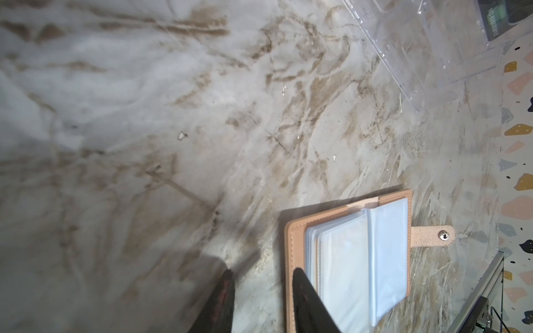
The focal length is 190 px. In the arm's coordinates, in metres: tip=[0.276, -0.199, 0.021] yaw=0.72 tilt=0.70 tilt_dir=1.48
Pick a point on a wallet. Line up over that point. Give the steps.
Wallet: pixel (350, 244)
Spot straight below the gripper: (254, 270)
Gap right in the image ≈ 0.072 m
Gap up in the image ≈ 0.002 m
Image right, in the arm's axes = (cos(yaw), sin(yaw)) = (cos(0.72), sin(0.72)) = (0.752, 0.659)
Image up, in the arm's axes = (-sin(yaw), cos(yaw)) = (-0.659, 0.752)
Move = gap right · image right + gap up · image up = 0.072 · (0.752, 0.659) + 0.002 · (-0.659, 0.752) = (0.053, 0.049) m
Goal = tip + move = (0.276, -0.199) + (0.053, 0.049) = (0.329, -0.150) m
Length of the move = √(0.053² + 0.049²) = 0.072 m
Already lined up (within 0.02 m)? 0.072 ≥ 0.02, so no
